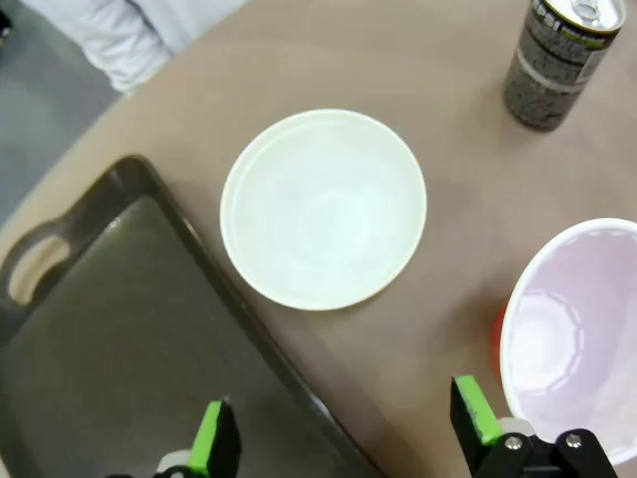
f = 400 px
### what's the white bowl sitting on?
It's sitting on the tan tabletop.

### Distance, the surface at (620, 92) to the surface at (476, 81), in millimeters?
around 129 millimetres

### how far away is the bowl at pixel (322, 207) from the red cup at pixel (592, 334)
In millimeters, please.
around 188 millimetres

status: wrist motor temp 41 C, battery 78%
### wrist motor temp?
41 C

### Which of the surface at (292, 446) or the surface at (34, 412) is the shorter distance from the camera?
the surface at (292, 446)

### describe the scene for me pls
A robot gripper with green-tipped fingers is over a tan tabletop holding a few kitchen-type items. A dark tray with a handle hole, a white bowl, a red cup with a white inside and a dark soda can are spread out on it. Some white fabric and a gray floor show past the table edge.

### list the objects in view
A dark tray, a white bowl, a red cup with a white inside, a dark soda can and the gripper's green-tipped fingers.

### Estimate how far from the lens the red cup at pixel (592, 334) is. In millimeters, please.
around 199 millimetres

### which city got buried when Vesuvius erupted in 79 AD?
Pompeii was buried, along with nearby Herculaneum.

